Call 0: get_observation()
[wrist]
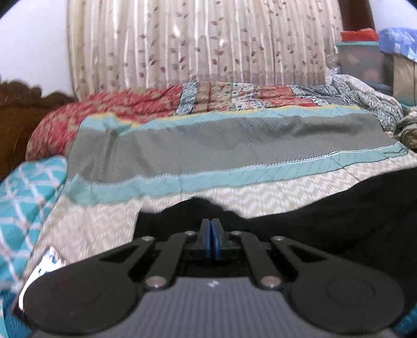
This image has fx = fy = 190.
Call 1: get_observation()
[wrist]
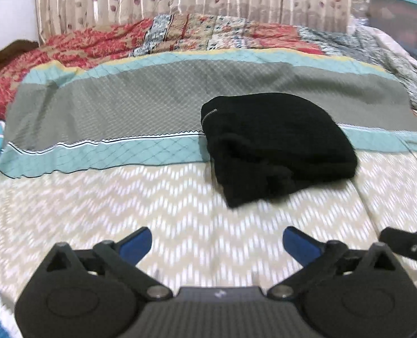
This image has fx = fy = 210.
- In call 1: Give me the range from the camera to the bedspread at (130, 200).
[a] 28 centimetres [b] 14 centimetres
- [a]
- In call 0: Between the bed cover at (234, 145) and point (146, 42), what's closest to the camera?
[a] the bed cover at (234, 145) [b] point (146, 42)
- [a]
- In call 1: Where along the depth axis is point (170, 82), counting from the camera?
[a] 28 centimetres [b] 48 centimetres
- [b]
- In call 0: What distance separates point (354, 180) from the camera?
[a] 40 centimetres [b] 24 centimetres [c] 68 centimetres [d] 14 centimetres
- [a]
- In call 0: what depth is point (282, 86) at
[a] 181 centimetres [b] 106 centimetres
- [b]
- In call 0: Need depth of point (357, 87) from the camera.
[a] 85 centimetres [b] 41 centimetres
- [a]
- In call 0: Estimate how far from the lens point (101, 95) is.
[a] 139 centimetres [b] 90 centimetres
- [b]
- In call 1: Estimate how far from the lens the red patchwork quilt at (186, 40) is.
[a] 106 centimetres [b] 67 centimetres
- [b]
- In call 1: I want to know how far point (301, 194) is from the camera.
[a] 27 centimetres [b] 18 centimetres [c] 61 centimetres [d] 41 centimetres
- [a]
